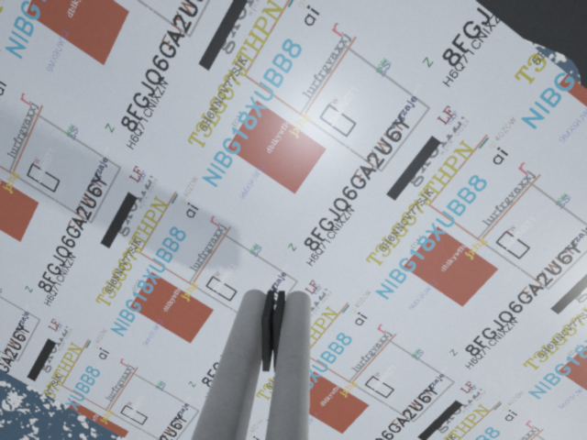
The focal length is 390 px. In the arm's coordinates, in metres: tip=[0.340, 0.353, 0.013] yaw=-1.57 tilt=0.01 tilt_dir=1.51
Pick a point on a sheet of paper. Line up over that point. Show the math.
Sheet of paper: pixel (291, 189)
Where the gripper would land: (283, 282)
Error right in the image ≈ 0.003 m
Error up in the image ≈ 0.035 m
Image right, in the arm's axes = (cos(yaw), sin(yaw)) = (cos(-1.57), sin(-1.57)) = (0.001, -1.000)
Image up, in the arm's axes = (-sin(yaw), cos(yaw)) = (1.000, 0.001)
Move = error right × image right + error up × image up = 0.003 × (0.001, -1.000) + 0.035 × (1.000, 0.001) = (0.035, -0.003) m
Goal = tip + move = (0.340, 0.353) + (0.035, -0.003) = (0.375, 0.350) m
Length of the move = √(0.035² + (-0.003)²) = 0.035 m
Lined up already (within 0.02 m)? 0.035 ≥ 0.02, so no
